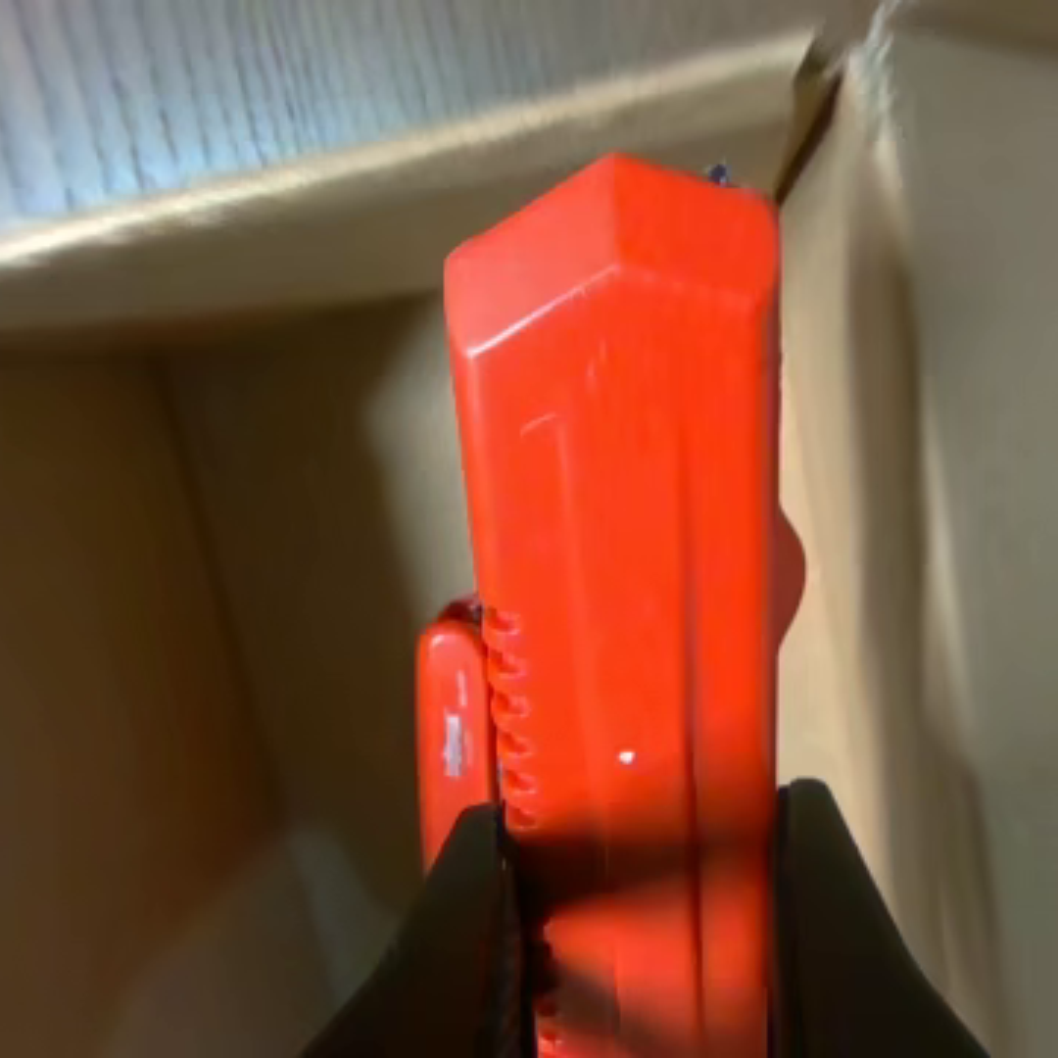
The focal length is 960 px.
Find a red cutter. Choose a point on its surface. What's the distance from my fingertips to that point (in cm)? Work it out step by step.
Where the fingertips would meet: pixel (650, 875), depth ≈ 9.5 cm
Red cutter: pixel (612, 295), depth ≈ 6.9 cm
Ahead = object depth - fingertip depth = 6.9 - 9.5 = -2.6 cm
Right of the fingertips ≈ -0.3 cm
Down from the fingertips ≈ -5.1 cm
Total distance = sqrt(ahead^2 + right^2 + down^2) = sqrt((-2.6)^2 + (-0.3)^2 + (-5.1)^2) = 5.7 cm
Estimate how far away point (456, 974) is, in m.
0.060
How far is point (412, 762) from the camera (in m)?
0.211
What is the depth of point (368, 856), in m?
0.217
